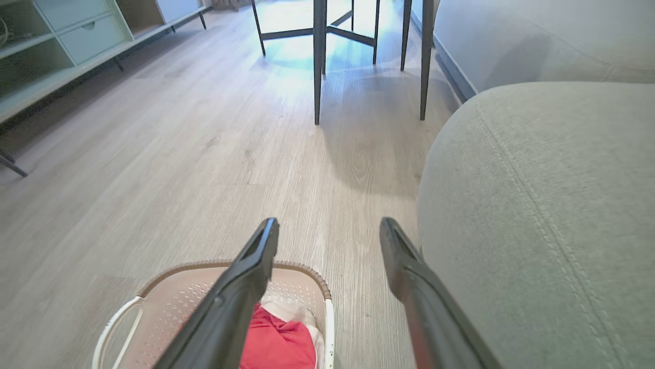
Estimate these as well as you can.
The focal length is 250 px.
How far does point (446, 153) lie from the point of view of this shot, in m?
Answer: 0.356 m.
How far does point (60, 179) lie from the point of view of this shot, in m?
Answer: 0.886 m.
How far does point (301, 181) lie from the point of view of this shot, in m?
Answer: 0.745 m.
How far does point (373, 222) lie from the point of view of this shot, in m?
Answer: 0.610 m.
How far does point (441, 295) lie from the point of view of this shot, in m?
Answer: 0.069 m.
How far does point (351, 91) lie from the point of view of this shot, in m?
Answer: 1.124 m.
